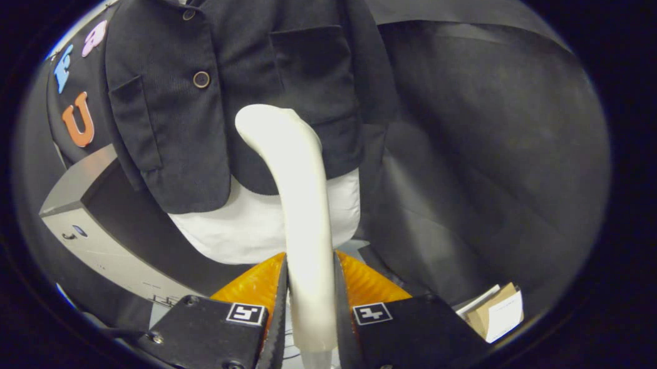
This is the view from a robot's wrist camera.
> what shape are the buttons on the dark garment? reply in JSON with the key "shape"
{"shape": "round"}
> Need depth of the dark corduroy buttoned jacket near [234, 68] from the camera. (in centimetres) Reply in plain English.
It's roughly 17 centimeters from the lens.
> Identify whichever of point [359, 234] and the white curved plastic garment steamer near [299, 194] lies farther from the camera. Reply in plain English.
Point [359, 234] is farther.
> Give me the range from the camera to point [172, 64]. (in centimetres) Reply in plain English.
Roughly 13 centimeters.
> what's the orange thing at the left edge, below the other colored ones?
a letter U
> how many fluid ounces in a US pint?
16 fluid ounces
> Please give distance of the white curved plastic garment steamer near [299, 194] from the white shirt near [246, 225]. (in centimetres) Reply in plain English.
It comes to 19 centimeters.
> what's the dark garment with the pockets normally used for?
wearing on the upper body
